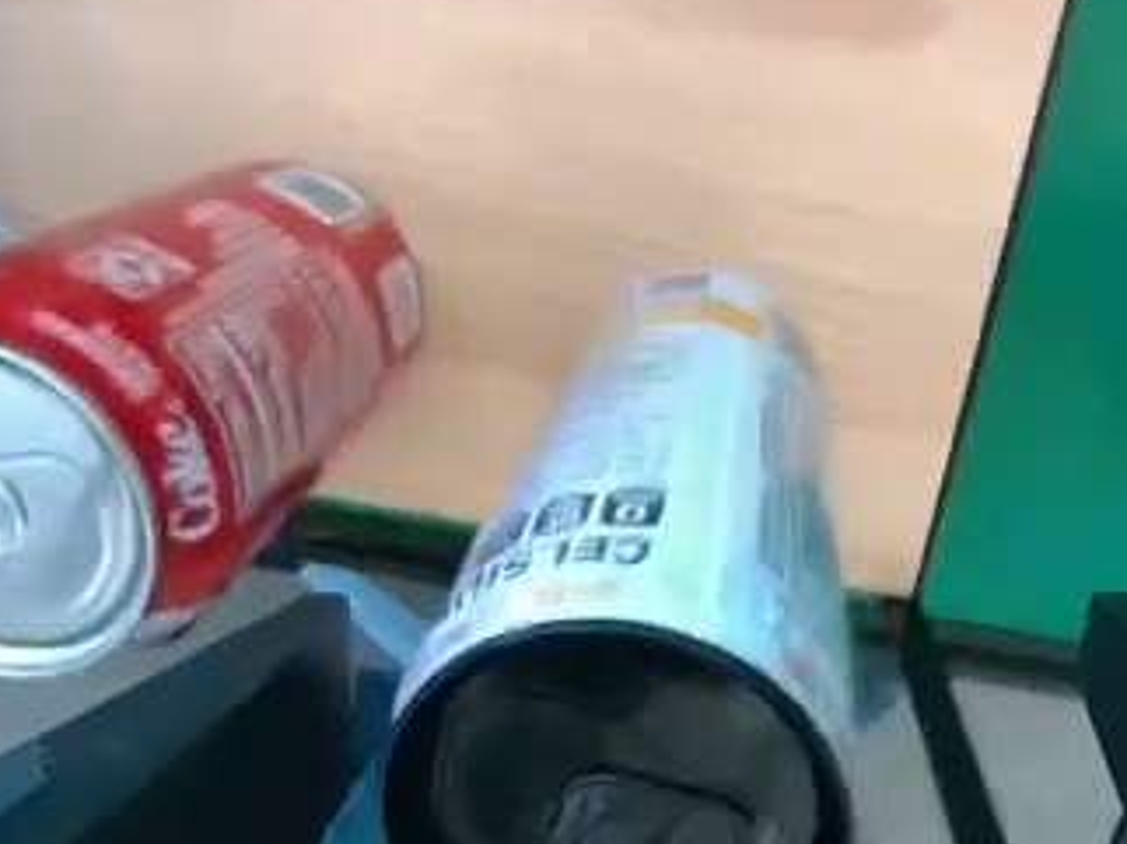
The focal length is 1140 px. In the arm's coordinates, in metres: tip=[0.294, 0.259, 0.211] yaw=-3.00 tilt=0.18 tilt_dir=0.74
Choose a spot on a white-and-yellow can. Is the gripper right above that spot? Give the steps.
White-and-yellow can: at (638, 660)
Going straight down, the gripper lands at: (796, 238)
Offset right in the picture ≈ -0.014 m
Offset up in the picture ≈ -0.011 m
Picture right, in the arm's axes = (cos(yaw), sin(yaw)) = (cos(-3.00), sin(-3.00)) = (-0.990, -0.141)
Picture up, in the arm's axes = (-sin(yaw), cos(yaw)) = (0.141, -0.990)
Move = offset right × picture right + offset up × picture up = -0.014 × (-0.990, -0.141) + (-0.011) × (0.141, -0.990) = (0.012, 0.013) m
Goal = tip + move = (0.294, 0.259) + (0.012, 0.013) = (0.306, 0.272) m
Length of the move = √(0.012² + 0.013²) = 0.018 m
Lined up (within 0.02 m)? 0.018 < 0.02, so yes
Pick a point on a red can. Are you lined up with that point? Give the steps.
Red can: at (103, 450)
Going straight down, the gripper lands at: (796, 238)
Offset right in the picture ≈ -0.090 m
Offset up in the picture ≈ -0.001 m
Picture right, in the arm's axes = (cos(yaw), sin(yaw)) = (cos(-3.00), sin(-3.00)) = (-0.990, -0.141)
Picture up, in the arm's axes = (-sin(yaw), cos(yaw)) = (0.141, -0.990)
Move = offset right × picture right + offset up × picture up = -0.090 × (-0.990, -0.141) + (-0.001) × (0.141, -0.990) = (0.089, 0.014) m
Goal = tip + move = (0.294, 0.259) + (0.089, 0.014) = (0.383, 0.273) m
Length of the move = √(0.089² + 0.014²) = 0.090 m
Lined up (within 0.02 m)? 0.090 ≥ 0.02, so no
